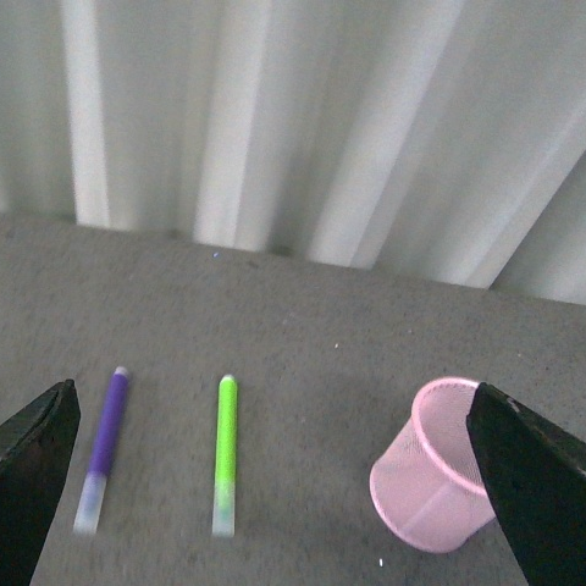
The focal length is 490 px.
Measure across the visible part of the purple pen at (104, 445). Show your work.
Real span ≈ 13.3 cm
Edges: (83, 533), (124, 369)
Span in the image = √((124 - 83)² + (533 - 369)²) = 169 px
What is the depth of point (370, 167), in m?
0.505
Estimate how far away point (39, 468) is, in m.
0.082
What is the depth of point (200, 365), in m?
0.449
